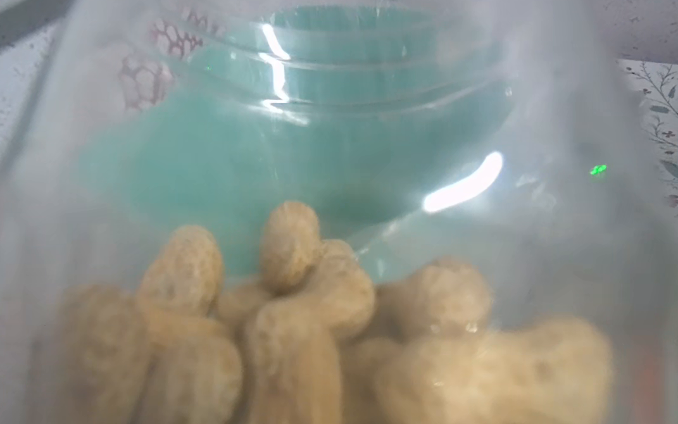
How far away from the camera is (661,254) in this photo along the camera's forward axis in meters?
0.410

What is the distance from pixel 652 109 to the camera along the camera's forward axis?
563mm

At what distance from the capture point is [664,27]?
648 mm

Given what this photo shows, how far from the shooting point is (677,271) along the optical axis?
1.335 feet

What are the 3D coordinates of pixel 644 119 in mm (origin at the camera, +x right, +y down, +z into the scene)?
(364, -103, 554)

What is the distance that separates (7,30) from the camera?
348mm

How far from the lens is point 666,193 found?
1.551 ft

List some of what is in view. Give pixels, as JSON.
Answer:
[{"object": "peanuts", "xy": [315, 417]}]

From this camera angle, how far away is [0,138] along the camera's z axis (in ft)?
1.185

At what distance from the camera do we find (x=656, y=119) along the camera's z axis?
551 millimetres
